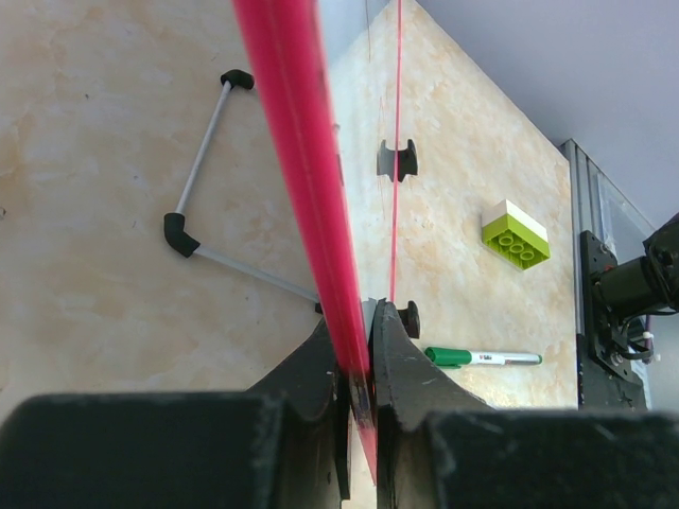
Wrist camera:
> Depth comparison between the point at <516, 404> and the point at <277, 225>: which is farther?
the point at <516, 404>
> Compared with the point at <118, 472>, is the point at <166, 106> farther from the camera? (Y/N)
Y
> How far off is the point at <118, 472> from the point at <539, 40>?
75.7 centimetres
> What distance separates the point at <676, 387> from the camera?
57.3 centimetres
